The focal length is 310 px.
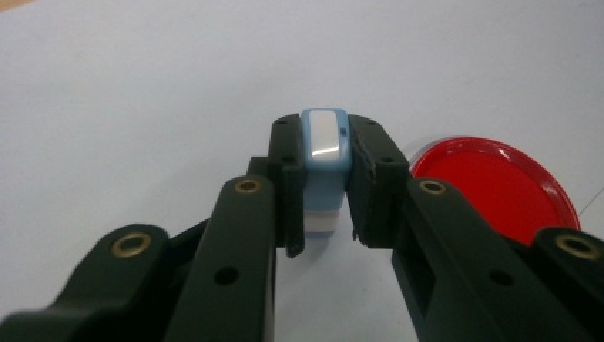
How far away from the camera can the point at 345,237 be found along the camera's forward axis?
13.8cm

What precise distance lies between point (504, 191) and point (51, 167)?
211mm

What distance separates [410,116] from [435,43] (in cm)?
6.5

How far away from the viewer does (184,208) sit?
0.459 feet

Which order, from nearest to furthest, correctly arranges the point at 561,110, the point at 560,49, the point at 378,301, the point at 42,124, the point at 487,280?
the point at 487,280
the point at 378,301
the point at 42,124
the point at 561,110
the point at 560,49

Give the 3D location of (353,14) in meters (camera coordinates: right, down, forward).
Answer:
(0.036, -0.105, 0.207)

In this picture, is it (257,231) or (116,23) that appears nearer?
(257,231)

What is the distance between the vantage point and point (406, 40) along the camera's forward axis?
0.198m

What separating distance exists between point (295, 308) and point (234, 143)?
8.3 centimetres

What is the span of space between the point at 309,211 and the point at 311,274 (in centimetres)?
3.3

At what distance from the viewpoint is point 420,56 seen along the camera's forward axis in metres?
0.193

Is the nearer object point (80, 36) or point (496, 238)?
point (496, 238)

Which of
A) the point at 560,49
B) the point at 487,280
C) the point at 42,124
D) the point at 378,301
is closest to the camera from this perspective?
the point at 487,280

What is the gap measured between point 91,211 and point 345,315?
0.391ft

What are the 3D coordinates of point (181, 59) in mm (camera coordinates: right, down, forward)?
(-70, -65, 180)

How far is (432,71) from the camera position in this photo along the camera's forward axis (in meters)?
0.187

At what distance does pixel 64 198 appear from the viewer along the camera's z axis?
0.139m

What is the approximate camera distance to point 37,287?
0.401 ft

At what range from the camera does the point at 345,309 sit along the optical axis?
12.5cm

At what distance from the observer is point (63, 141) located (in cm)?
15.1

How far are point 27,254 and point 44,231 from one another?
1.0 centimetres

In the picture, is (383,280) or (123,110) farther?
(123,110)

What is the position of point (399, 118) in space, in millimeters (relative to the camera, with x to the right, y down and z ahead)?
(54, -28, 170)
